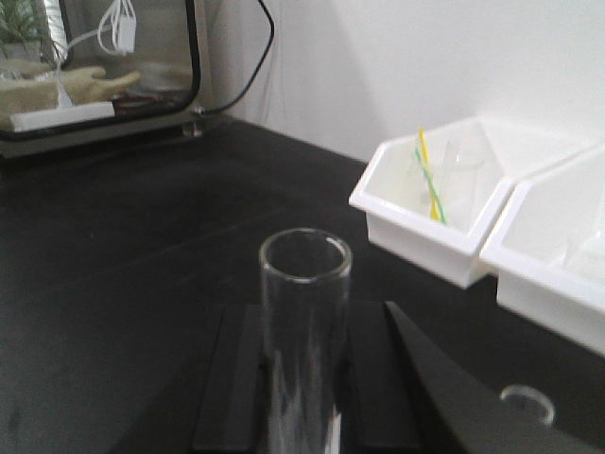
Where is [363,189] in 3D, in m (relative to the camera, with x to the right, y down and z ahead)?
(0.066, -0.026, 0.517)

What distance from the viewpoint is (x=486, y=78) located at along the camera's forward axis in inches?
24.03

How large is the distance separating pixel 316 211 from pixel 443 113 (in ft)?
0.772

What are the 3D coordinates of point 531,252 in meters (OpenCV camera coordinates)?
(0.215, 0.037, 0.445)

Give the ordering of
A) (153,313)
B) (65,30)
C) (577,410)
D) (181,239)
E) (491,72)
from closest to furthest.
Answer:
(577,410) → (153,313) → (181,239) → (491,72) → (65,30)

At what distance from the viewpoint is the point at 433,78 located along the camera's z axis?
2.199 ft

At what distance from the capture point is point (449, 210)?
0.544m

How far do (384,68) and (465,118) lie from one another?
0.161 m

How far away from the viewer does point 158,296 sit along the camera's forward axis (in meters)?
0.456

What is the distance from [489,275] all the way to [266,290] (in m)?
0.432

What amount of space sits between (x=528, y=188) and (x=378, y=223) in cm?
16.2

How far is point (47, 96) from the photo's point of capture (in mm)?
866

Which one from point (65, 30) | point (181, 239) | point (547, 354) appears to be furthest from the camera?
point (65, 30)

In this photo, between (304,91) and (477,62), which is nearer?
(477,62)

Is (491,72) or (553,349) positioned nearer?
(553,349)

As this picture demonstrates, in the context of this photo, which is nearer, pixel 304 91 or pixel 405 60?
pixel 405 60

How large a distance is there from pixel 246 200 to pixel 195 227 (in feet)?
0.332

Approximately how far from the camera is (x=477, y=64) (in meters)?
0.614

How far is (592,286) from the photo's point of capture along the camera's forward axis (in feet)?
1.164

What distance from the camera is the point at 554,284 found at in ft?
1.219

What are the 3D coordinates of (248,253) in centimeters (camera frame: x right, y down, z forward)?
(-6.3, 4.6, 53.1)

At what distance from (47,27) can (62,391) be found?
716 mm

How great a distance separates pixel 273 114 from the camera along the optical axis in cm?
99.6
